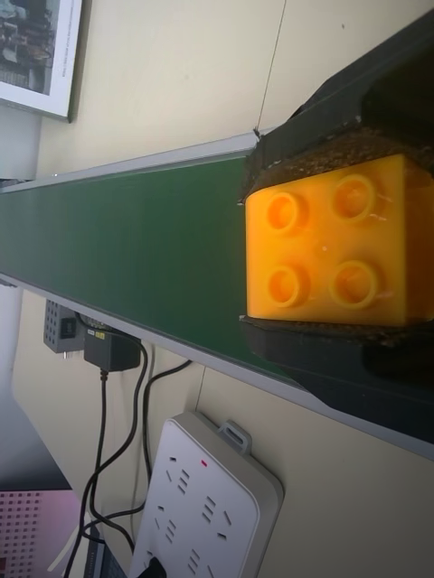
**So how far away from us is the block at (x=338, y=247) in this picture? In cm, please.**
7.2 centimeters

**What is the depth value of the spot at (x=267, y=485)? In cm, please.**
21.8 centimeters

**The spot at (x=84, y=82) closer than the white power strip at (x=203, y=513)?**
no

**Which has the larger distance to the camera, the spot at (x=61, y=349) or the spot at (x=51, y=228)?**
the spot at (x=61, y=349)

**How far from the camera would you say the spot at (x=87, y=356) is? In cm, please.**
34.2 centimeters

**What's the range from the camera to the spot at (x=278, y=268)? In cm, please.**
8.0 centimeters

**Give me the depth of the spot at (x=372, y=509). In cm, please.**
18.3 centimeters

